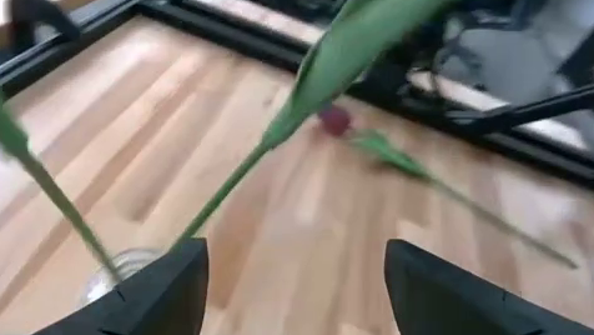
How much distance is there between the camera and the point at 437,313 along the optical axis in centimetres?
8.1

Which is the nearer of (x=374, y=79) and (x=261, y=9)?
(x=374, y=79)

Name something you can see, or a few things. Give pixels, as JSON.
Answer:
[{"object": "stems", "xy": [226, 190]}]

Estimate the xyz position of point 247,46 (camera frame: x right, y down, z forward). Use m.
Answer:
(-0.070, -0.168, 0.570)

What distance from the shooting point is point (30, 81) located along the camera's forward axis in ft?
1.325

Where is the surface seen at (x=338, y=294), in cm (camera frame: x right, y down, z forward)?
(3.4, 10.6, 33.7)

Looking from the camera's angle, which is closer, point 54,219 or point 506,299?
point 506,299

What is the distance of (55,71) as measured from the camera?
0.428 meters

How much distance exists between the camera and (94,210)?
1.050 feet

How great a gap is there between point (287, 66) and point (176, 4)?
19.0 cm

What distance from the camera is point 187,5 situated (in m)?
0.598

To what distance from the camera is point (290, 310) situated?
31.2 centimetres

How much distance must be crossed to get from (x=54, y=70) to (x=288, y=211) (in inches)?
11.92

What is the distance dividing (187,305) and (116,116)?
375 millimetres

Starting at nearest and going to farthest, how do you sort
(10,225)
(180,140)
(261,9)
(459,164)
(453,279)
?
(453,279) → (10,225) → (180,140) → (459,164) → (261,9)

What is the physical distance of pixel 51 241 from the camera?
0.288 m

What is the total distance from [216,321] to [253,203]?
125mm

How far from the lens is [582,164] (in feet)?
1.965
